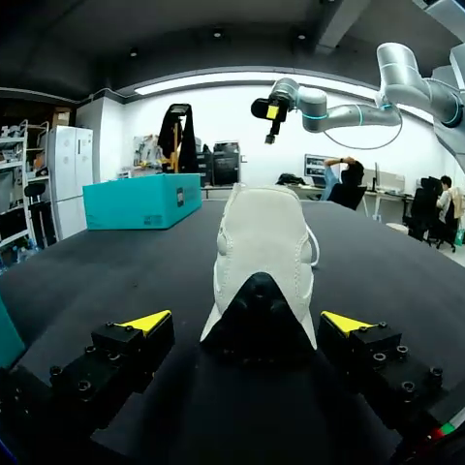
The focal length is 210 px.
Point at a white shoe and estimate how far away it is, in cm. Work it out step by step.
Position in the image: (263, 239)
Opposite edges: (214, 267), (311, 267)
Apparent size = 311 − 214 = 97 px
Actual size ≈ 5.9 cm
Depth = focal length × actual size ÷ apparent size = 210 × 5.9 ÷ 97 = 12.8 cm
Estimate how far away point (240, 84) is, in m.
2.77
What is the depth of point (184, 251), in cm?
35.2
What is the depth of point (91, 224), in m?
0.49
